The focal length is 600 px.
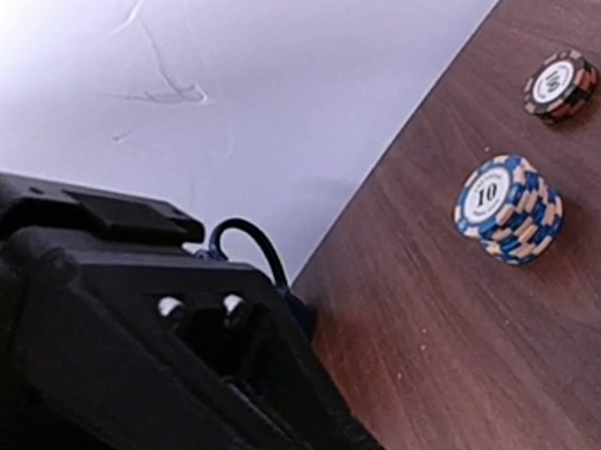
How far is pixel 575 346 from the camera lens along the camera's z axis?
206 millimetres

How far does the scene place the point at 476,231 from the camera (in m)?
0.247

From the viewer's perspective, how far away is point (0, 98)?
1.452 ft

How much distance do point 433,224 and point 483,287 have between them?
71 mm

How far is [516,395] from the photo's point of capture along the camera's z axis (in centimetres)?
22.0

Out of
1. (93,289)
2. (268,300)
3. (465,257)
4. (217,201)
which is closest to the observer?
(93,289)

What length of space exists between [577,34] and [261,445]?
29.3 centimetres

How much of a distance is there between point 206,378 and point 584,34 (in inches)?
11.29

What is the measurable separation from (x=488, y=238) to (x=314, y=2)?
267mm

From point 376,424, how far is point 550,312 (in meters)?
0.114

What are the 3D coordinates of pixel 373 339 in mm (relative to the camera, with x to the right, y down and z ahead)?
(40, 64, 331)

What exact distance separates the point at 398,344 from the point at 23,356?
245 mm

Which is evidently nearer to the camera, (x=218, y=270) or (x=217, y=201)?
(x=218, y=270)

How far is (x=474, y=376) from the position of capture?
24.7 cm

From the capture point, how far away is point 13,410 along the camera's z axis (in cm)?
9.6

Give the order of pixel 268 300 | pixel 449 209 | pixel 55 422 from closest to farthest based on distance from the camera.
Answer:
1. pixel 55 422
2. pixel 268 300
3. pixel 449 209

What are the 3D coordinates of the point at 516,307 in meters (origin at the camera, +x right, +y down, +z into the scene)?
(0.092, 0.035, 0.244)

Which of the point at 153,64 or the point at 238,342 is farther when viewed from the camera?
the point at 153,64

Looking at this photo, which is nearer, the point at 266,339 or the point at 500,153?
the point at 266,339

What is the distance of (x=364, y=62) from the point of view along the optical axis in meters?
0.461

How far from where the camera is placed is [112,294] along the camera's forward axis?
0.088 metres

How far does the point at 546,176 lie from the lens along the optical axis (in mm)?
265

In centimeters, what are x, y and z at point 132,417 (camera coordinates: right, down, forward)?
(-2.6, 2.8, 8.5)
